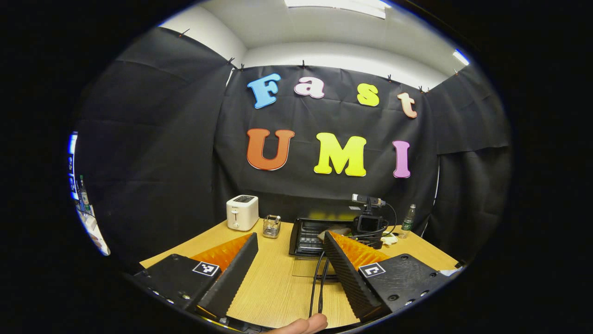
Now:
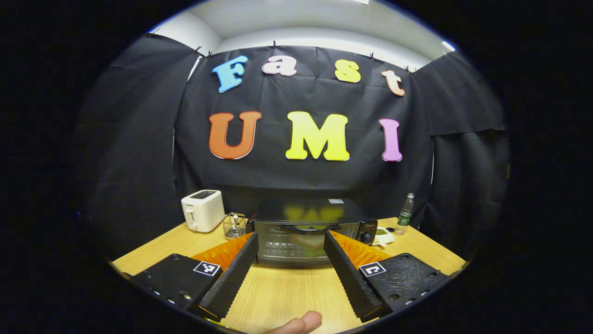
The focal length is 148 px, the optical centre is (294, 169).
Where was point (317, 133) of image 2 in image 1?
[340, 152]
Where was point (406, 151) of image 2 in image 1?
[414, 169]
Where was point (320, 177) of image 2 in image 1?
[341, 189]
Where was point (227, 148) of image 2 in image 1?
[264, 160]
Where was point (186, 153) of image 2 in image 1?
[223, 161]
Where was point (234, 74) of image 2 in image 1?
[269, 92]
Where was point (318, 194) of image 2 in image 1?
[338, 203]
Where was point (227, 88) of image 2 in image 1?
[263, 105]
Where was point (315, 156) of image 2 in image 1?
[338, 171]
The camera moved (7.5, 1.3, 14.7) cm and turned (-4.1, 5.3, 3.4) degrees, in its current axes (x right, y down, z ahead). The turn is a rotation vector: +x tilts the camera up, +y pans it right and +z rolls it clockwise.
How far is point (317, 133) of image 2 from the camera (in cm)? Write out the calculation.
Match in image 1: (340, 152)
Lens distortion: too large to triangulate
Estimated depth ≈ 69.6 cm
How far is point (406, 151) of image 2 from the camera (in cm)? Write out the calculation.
Match in image 1: (414, 169)
Lens distortion: too large to triangulate
Estimated depth ≈ 68.6 cm
